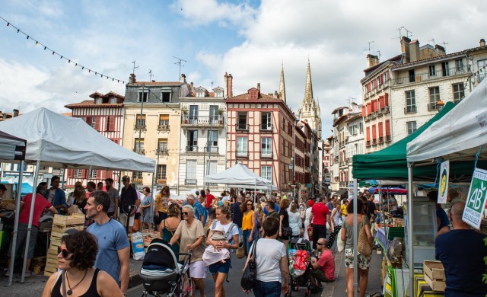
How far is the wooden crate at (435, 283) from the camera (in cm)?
361.3
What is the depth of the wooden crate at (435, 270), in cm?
376.2
